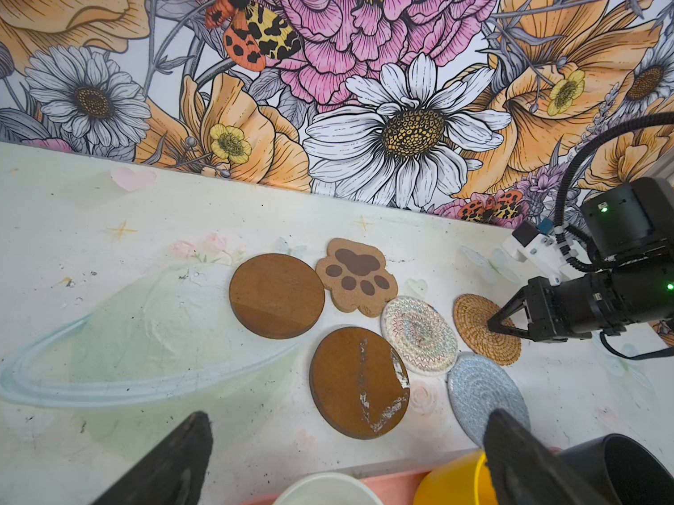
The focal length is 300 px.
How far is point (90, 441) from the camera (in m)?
0.224
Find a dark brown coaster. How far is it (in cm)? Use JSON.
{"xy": [359, 376], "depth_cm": 31.8}
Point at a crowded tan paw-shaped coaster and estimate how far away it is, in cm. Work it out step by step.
Location: (356, 277)
Endpoints: (335, 238), (378, 315)
Size in pixels = sqrt((378 - 335)**2 + (315 - 238)**2) = 88 px
Actual size ~ 12.9 cm
Depth = focal length * actual size / size in pixels = 300 * 12.9 / 88 = 44.0 cm
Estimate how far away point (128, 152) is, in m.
0.447
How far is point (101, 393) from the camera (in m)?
0.244
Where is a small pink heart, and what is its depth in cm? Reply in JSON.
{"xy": [129, 179], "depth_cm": 40.6}
